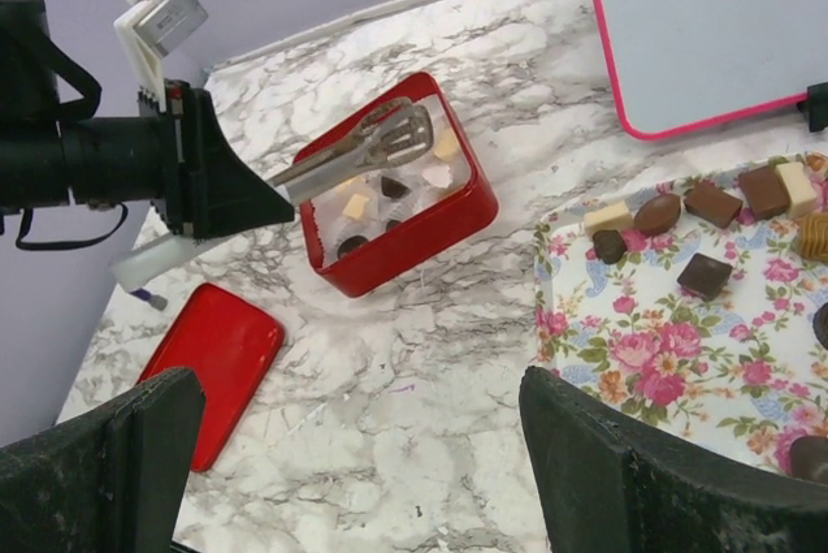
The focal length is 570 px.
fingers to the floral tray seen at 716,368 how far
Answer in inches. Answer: Estimated at 13.1 in.
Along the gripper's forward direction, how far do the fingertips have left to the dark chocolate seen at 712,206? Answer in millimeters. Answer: That'd be 243 mm.
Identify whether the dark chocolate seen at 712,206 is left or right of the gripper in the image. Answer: My answer: right.
